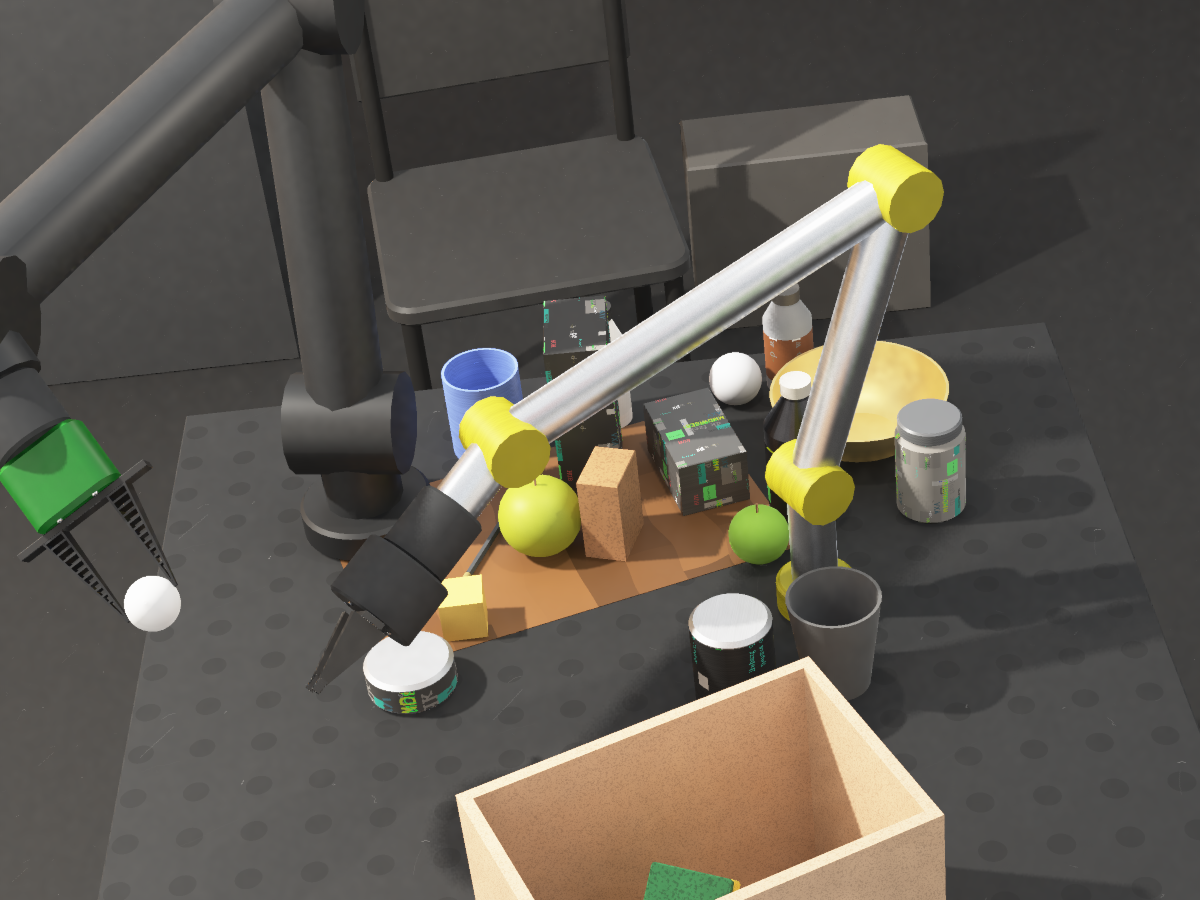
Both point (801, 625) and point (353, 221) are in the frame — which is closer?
point (801, 625)

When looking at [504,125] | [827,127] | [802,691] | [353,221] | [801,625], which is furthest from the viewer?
[504,125]

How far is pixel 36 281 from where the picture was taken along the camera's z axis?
1801mm

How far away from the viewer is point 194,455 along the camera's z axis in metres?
2.48

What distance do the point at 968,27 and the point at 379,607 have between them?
3.19 metres

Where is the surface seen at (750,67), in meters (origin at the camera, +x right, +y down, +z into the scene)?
(0.311, -0.791, 4.699)

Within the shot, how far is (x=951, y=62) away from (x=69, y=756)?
2.38 meters

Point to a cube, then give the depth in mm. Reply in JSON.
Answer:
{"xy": [464, 609], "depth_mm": 2157}

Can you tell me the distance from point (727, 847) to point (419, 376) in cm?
152.6

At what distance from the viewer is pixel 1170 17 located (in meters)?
4.69

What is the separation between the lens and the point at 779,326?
2.41 metres

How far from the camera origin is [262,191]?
3.77 meters

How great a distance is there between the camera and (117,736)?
3215 millimetres

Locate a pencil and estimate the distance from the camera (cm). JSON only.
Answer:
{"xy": [483, 551], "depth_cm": 227.5}

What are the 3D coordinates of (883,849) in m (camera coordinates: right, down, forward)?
(0.202, 0.284, 1.617)

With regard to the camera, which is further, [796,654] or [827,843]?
[796,654]

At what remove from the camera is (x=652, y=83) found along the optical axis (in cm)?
468.5

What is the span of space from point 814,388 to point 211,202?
1.97 metres

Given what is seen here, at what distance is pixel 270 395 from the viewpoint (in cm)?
388.5
